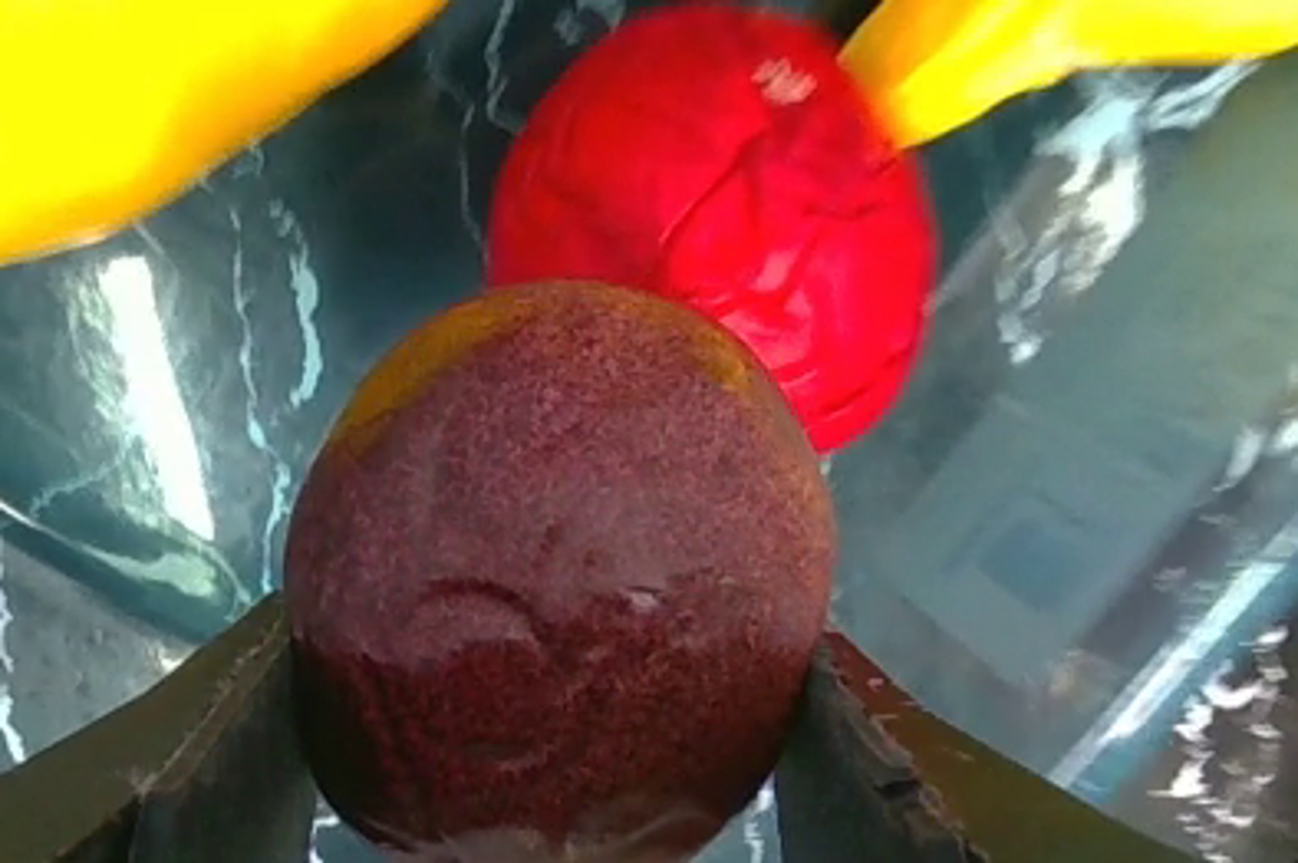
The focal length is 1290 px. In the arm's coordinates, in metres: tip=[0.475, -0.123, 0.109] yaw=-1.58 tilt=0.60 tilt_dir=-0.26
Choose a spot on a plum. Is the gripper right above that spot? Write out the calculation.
Plum: at (561, 528)
Where the gripper would land: (555, 639)
Gap right in the picture ≈ -0.004 m
Gap up in the picture ≈ 0.024 m
Picture right, in the arm's axes = (cos(yaw), sin(yaw)) = (cos(-1.58), sin(-1.58)) = (-0.009, -1.000)
Picture up, in the arm's axes = (-sin(yaw), cos(yaw)) = (1.000, -0.009)
Move = gap right * picture right + gap up * picture up = -0.004 * (-0.009, -1.000) + 0.024 * (1.000, -0.009) = (0.024, 0.004) m
New position = tip + move = (0.475, -0.123) + (0.024, 0.004) = (0.499, -0.119) m
Length of the move = sqrt(0.024^2 + 0.004^2) = 0.024 m
Lined up (within 0.02 m)? 0.024 >= 0.02, so no
